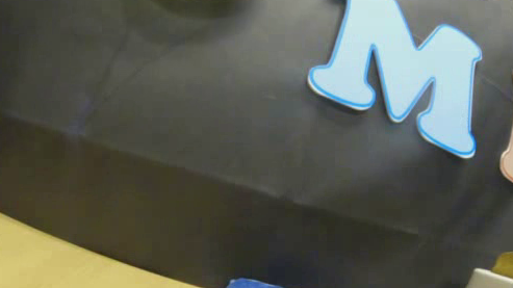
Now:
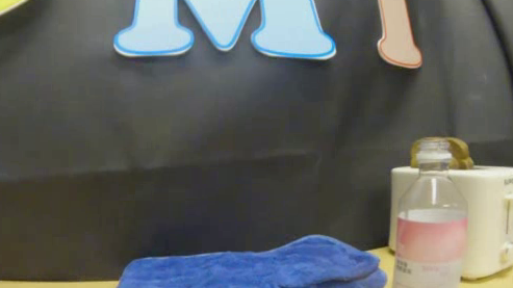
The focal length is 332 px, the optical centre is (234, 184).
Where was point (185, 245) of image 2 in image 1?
[289, 279]
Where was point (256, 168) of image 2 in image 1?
[377, 232]
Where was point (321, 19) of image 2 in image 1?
[472, 119]
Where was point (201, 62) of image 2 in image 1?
[371, 123]
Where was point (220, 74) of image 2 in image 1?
[382, 139]
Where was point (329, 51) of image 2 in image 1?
[470, 151]
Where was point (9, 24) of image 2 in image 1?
[210, 8]
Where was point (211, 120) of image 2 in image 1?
[362, 177]
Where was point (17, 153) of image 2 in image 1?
[174, 139]
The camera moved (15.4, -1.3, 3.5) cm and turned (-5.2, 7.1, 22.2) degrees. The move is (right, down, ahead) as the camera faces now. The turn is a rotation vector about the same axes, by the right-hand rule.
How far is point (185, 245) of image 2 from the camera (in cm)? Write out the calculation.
In image 1: (289, 279)
Lens distortion: too large to triangulate
Depth by eye ≈ 51.1 cm
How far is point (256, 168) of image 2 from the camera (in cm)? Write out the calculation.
In image 1: (377, 232)
Lens distortion: too large to triangulate
Depth by eye ≈ 53.1 cm
